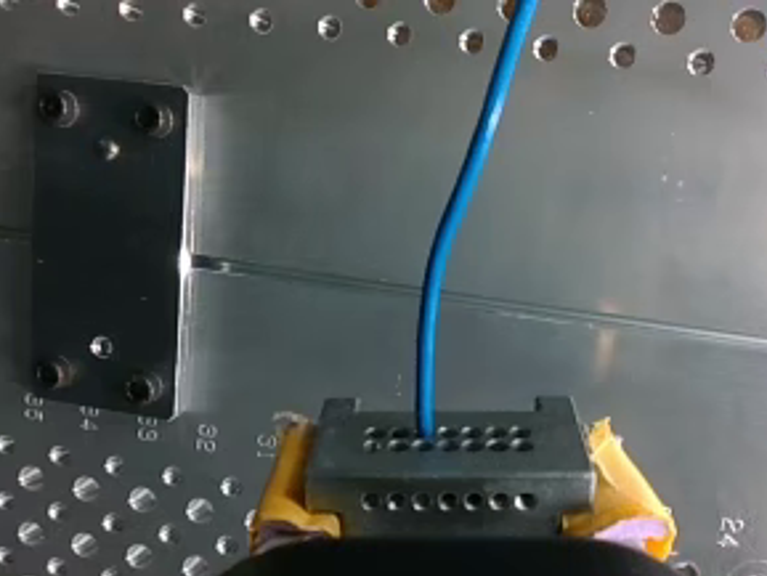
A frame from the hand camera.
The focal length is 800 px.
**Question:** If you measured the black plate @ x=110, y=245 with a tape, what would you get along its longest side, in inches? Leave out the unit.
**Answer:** 3.9

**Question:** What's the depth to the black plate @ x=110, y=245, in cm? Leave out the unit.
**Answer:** 24.2

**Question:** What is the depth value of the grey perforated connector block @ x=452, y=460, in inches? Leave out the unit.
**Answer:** 4.6

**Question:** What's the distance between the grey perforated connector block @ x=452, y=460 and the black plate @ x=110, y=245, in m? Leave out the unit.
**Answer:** 0.168

